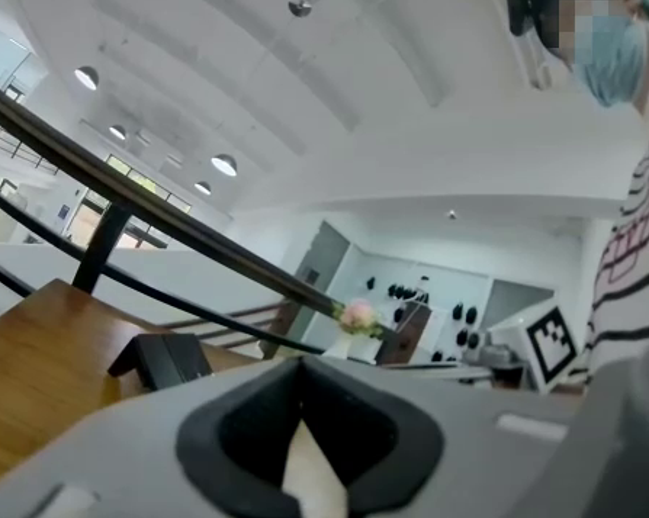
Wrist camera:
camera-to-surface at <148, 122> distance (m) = 4.4
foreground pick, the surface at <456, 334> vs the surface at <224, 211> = surface at <456, 334>
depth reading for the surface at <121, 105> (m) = 3.7
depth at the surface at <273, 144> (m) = 4.7
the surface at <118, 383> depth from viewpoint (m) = 0.2
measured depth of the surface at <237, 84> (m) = 3.4
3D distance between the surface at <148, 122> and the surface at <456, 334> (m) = 9.0
